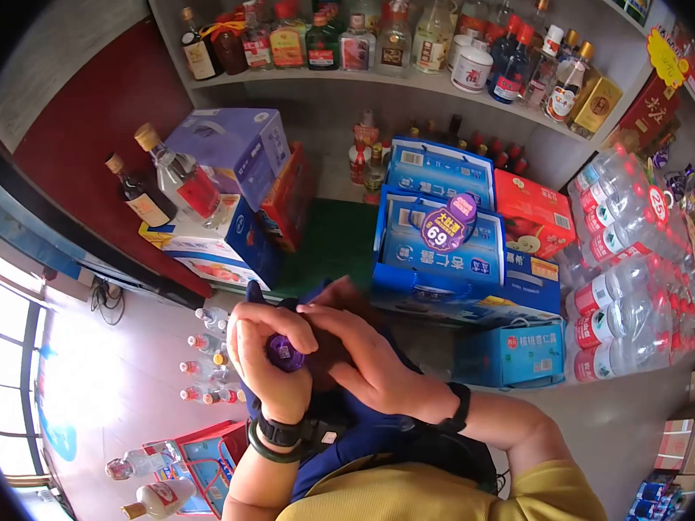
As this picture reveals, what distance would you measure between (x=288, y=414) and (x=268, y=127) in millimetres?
498

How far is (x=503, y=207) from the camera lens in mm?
441

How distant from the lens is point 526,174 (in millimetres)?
661

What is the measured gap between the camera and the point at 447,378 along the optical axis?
0.731 m

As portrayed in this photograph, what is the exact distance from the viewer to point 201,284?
2.526 ft

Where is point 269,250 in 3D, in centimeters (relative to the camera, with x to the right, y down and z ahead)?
(-20.5, -2.8, 68.1)

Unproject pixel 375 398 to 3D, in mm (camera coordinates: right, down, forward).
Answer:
(27, 136, 238)

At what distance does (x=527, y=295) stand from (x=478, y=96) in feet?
1.450

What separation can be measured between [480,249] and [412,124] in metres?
0.503

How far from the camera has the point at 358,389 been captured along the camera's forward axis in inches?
9.30

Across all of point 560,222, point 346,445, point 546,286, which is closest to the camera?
point 346,445

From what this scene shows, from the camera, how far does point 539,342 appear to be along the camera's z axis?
1.685 ft

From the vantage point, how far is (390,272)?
0.441 metres

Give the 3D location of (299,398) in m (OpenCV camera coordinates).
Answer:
(-0.048, 0.135, 0.235)

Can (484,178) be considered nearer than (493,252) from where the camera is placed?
No

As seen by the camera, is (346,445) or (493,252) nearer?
(346,445)

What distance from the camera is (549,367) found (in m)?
0.487

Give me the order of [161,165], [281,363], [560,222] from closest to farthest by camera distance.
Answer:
1. [281,363]
2. [161,165]
3. [560,222]

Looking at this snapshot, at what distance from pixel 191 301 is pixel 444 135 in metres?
0.998

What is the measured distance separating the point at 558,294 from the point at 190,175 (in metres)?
0.791

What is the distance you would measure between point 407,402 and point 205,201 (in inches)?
16.30

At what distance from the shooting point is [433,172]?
1.668ft

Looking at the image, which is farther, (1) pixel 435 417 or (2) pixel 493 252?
(2) pixel 493 252
